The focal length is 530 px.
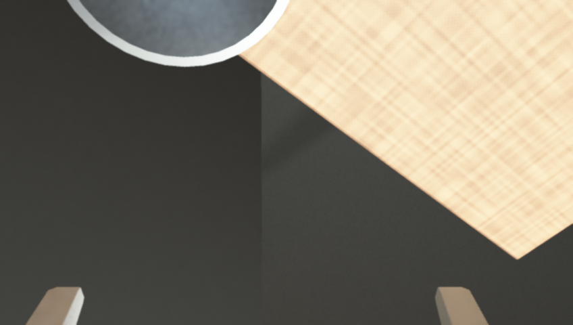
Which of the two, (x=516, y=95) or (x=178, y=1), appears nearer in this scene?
(x=178, y=1)

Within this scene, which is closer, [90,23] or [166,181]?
[90,23]

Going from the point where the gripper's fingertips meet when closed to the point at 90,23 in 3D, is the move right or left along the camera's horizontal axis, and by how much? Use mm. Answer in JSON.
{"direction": "left", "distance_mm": 51}

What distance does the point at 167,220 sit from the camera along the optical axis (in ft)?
2.105

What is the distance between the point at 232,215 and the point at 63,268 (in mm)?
275

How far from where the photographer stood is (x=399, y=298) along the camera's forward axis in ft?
5.828

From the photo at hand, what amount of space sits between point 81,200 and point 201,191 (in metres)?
0.188

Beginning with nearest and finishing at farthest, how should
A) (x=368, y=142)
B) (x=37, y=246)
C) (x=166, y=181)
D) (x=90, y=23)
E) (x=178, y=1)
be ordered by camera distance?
1. (x=90, y=23)
2. (x=178, y=1)
3. (x=368, y=142)
4. (x=37, y=246)
5. (x=166, y=181)

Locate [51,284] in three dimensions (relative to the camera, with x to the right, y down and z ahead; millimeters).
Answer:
(-213, 110, 479)

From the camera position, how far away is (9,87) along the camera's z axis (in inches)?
23.93

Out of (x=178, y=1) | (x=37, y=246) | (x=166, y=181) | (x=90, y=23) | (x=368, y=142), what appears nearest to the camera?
(x=90, y=23)

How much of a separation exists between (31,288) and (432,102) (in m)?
0.375

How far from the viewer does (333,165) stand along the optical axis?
1.434 meters

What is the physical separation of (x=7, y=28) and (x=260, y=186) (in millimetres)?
411

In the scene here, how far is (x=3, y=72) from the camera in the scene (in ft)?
2.025

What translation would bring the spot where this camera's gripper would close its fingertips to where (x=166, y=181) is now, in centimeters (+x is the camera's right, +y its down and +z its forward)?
(-15.1, -0.1, 58.9)

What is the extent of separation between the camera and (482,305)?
71.39 inches

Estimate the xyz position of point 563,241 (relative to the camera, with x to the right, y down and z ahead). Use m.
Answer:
(0.858, 0.244, 1.644)

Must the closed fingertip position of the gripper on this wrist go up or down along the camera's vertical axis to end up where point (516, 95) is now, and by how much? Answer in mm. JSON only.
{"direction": "up", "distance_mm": 63}

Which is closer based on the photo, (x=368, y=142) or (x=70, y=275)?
(x=368, y=142)

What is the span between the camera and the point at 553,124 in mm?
318

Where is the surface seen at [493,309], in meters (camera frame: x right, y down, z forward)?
(0.715, 0.508, 1.831)

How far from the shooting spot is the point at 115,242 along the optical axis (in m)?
0.562

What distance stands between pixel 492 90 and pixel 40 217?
430 mm

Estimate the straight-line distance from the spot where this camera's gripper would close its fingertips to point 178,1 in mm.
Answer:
131

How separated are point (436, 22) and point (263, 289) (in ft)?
5.024

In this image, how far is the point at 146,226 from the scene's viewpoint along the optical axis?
611mm
